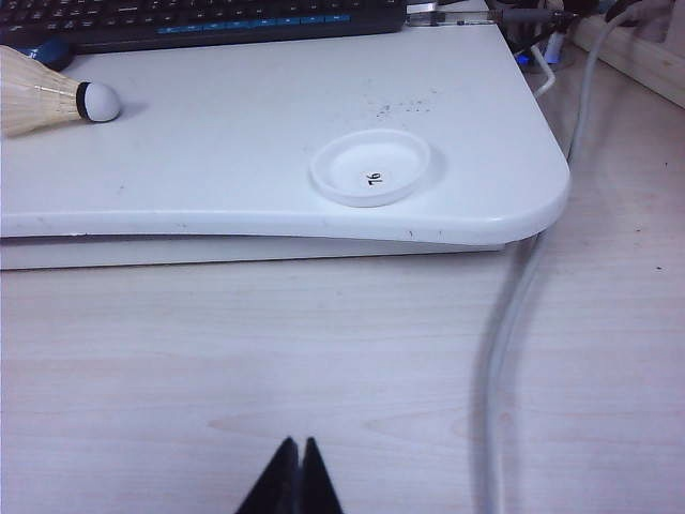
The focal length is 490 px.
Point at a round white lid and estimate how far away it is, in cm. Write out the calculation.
Location: (370, 166)
Endpoints: (309, 168), (428, 168)
Apparent span = 428 − 309 = 119 px
True span ≈ 6.7 cm
Distance from the camera = focal length × true span / apparent span = 490 × 6.7 / 119 = 27.6 cm
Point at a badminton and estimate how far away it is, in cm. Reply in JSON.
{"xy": [55, 102], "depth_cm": 33.8}
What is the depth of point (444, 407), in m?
0.235
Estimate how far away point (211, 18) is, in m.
0.450
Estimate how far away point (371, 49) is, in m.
0.413
